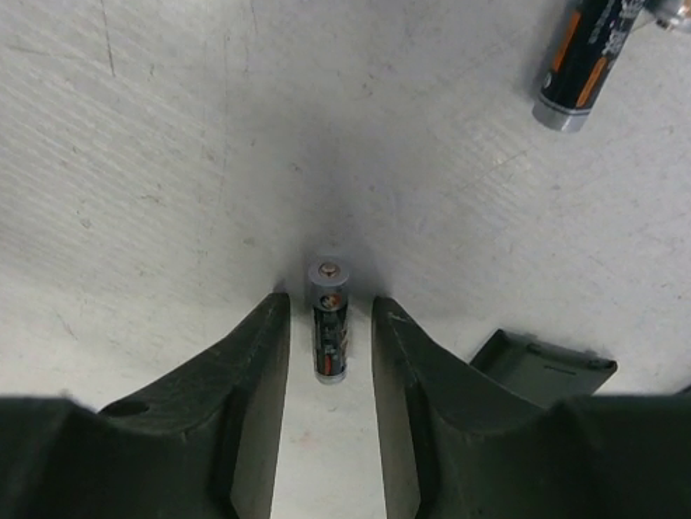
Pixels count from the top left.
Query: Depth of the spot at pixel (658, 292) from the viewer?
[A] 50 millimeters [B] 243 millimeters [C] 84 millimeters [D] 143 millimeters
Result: D
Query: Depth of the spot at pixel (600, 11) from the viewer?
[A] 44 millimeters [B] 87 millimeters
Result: B
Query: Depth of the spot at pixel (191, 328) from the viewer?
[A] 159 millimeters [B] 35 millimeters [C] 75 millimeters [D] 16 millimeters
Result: A
